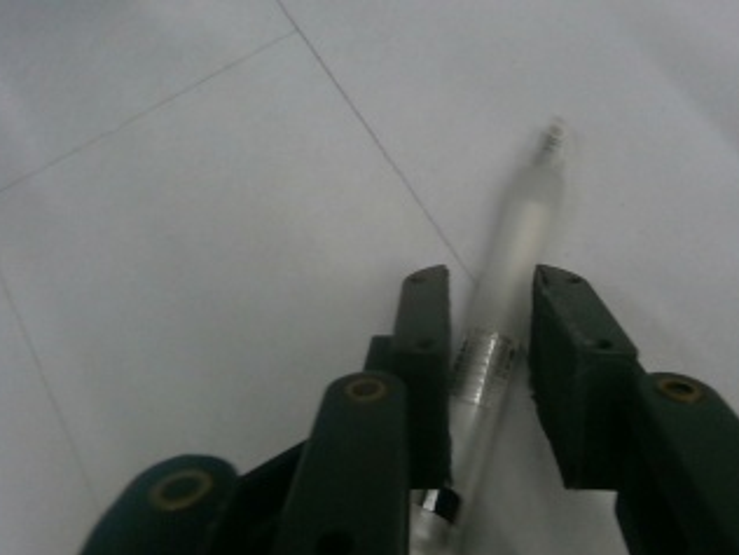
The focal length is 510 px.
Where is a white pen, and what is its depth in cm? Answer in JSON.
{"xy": [499, 305], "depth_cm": 11.4}
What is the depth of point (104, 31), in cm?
13.6
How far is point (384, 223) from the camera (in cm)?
12.0
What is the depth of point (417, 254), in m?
0.118
